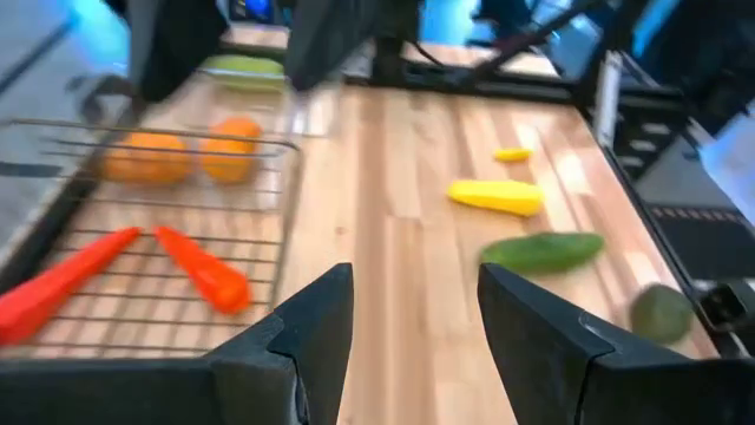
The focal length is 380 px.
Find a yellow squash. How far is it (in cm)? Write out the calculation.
Pixel: (512, 196)
Endpoints: (452, 185), (541, 202)
Size in pixels = sqrt((541 - 452)^2 + (202 - 185)^2) = 91 px
Real size ≈ 11.6 cm
Depth = focal length * real size / size in pixels = 380 * 11.6 / 91 = 48.4 cm
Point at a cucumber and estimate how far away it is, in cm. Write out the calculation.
Pixel: (544, 253)
Endpoints: (540, 233), (543, 273)
Size in pixels = sqrt((543 - 540)^2 + (273 - 233)^2) = 40 px
Real size ≈ 4.7 cm
Depth = focal length * real size / size in pixels = 380 * 4.7 / 40 = 44.6 cm
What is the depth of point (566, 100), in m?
0.716
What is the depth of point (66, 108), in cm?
52.7
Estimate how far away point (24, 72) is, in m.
1.913
